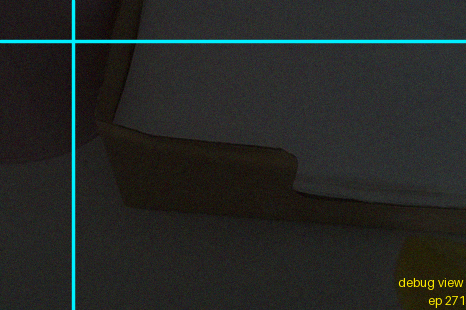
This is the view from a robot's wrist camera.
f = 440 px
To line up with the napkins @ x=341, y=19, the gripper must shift right.
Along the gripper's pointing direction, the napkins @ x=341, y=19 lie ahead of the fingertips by 10.1 centimeters.
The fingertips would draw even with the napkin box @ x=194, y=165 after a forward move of 4.4 centimeters.
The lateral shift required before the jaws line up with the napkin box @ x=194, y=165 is 0.6 centimeters right.
